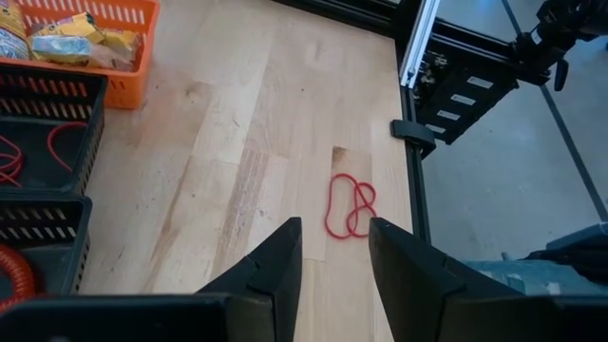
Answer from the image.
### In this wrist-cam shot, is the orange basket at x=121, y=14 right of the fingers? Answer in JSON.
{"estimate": false}

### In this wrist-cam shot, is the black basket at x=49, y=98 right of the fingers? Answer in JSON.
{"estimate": false}

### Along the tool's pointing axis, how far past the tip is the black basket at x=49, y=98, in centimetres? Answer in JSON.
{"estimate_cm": 16.5}

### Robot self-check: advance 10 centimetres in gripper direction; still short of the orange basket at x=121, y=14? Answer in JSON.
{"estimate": true}

